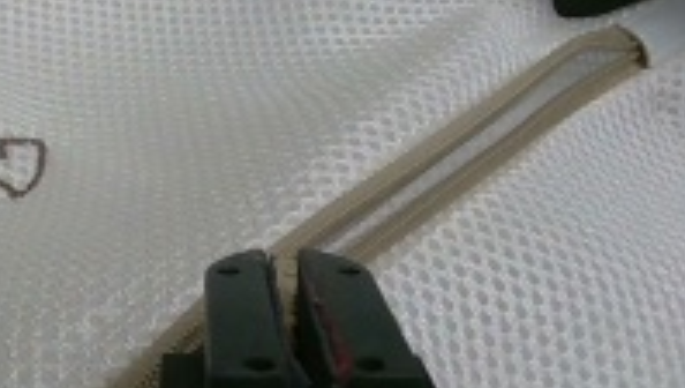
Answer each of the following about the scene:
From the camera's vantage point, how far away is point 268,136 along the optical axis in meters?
0.19

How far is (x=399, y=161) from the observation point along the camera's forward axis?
0.18 metres

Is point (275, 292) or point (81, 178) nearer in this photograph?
point (275, 292)

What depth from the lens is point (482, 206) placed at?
177 millimetres

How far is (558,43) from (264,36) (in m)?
0.08

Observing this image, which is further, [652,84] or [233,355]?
[652,84]

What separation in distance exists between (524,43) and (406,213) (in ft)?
0.26

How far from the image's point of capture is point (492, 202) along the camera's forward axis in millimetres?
179

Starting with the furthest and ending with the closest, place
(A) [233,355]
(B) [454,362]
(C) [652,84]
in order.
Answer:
1. (C) [652,84]
2. (B) [454,362]
3. (A) [233,355]

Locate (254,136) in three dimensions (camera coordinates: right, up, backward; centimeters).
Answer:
(-2.2, 1.4, -18.9)

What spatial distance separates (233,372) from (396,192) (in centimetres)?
10.2

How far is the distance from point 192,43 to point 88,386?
0.448ft

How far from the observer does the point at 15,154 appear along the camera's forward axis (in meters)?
0.19

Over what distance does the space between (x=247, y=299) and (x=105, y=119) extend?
12.8 centimetres

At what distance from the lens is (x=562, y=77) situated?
21.7 cm

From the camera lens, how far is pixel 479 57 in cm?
21.3

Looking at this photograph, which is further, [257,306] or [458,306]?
[458,306]

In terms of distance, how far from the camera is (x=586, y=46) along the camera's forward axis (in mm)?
229

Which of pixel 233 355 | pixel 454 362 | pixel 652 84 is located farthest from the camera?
pixel 652 84

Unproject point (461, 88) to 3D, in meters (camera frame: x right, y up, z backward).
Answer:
(0.029, 0.026, -0.202)

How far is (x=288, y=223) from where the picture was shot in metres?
0.16

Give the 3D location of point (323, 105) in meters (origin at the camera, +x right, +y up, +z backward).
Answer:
(-0.006, 0.022, -0.195)

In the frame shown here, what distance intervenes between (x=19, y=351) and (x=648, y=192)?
0.16 metres
